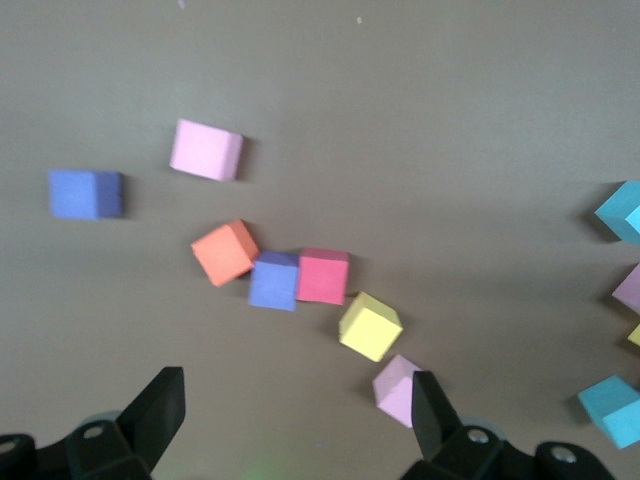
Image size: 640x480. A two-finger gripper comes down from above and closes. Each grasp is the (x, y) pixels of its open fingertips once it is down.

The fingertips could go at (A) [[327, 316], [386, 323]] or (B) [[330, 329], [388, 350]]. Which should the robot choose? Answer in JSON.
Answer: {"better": "B", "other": "finger_hits_object"}

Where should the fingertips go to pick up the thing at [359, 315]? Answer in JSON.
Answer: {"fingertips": [[336, 324], [400, 314]]}

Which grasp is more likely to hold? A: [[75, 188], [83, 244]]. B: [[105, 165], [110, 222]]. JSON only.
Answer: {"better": "B", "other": "finger_hits_object"}

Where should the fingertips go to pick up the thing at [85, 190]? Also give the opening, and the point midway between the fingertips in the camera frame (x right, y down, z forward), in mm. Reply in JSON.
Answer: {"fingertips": [[70, 164], [107, 223]], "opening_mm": 89, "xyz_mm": [-315, -67, 518]}

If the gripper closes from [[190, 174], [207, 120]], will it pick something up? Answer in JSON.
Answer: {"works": true}

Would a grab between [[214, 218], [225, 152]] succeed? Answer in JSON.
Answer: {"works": false, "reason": "finger_hits_object"}

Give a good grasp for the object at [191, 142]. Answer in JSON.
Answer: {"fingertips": [[195, 179], [222, 121]]}

